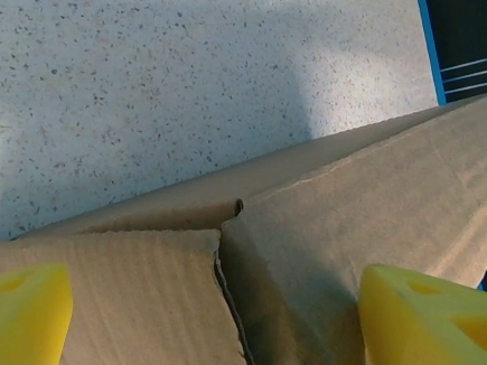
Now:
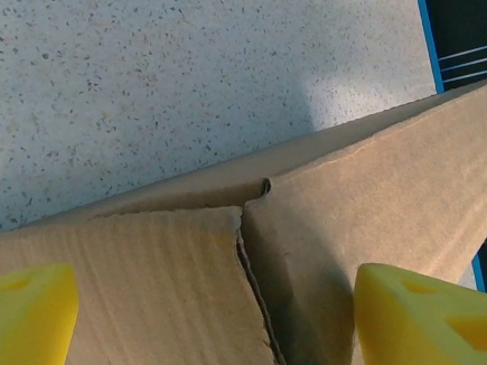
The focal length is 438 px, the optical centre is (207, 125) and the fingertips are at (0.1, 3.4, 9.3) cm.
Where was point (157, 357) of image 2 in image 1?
[147, 363]
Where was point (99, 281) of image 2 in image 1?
[94, 291]
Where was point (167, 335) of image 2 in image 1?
[156, 343]
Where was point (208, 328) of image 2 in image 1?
[192, 339]
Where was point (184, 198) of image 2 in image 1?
[169, 214]
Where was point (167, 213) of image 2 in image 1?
[155, 232]
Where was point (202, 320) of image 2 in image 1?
[186, 331]
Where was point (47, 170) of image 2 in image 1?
[54, 181]
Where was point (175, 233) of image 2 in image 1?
[161, 252]
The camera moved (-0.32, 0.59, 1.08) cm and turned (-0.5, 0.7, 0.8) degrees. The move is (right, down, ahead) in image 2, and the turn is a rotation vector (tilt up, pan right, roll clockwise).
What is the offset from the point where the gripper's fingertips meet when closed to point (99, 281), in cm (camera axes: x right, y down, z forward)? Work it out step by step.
Match in image 1: (94, 291)
Lens distortion: small
Corrected for the turn = (94, 291) rotated by (0.5, -0.7, -0.8) degrees = (91, 289)
Parallax in x = 91 − 99 = -8 px, too small to triangulate
Estimated depth ≈ 11.6 cm
Right of the camera = (x − centre x) × depth ÷ focal length = (99 − 207) × 11.6 ÷ 438 = -2.9 cm
Down from the camera = (y − centre y) × depth ÷ focal length = (281 − 125) × 11.6 ÷ 438 = 4.1 cm
From the fingertips = (right, down, depth) − fingertips = (-2.9, 4.1, 11.6) − (0.1, 3.4, 9.3) = (-3.0, 0.7, 2.3) cm
Is that point where the fingertips would close? no
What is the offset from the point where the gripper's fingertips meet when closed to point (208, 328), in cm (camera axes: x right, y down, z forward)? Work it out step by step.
Match in image 1: (192, 339)
Lens distortion: small, but the shift is too small to rely on once the turn is undone
Estimated depth ≈ 8.8 cm
Right of the camera = (x − centre x) × depth ÷ focal length = (208 − 207) × 8.8 ÷ 438 = 0.0 cm
Down from the camera = (y − centre y) × depth ÷ focal length = (328 − 125) × 8.8 ÷ 438 = 4.1 cm
From the fingertips = (right, down, depth) − fingertips = (0.0, 4.1, 8.8) − (0.1, 3.4, 9.3) = (-0.1, 0.7, -0.5) cm
Is that point where the fingertips would close? yes
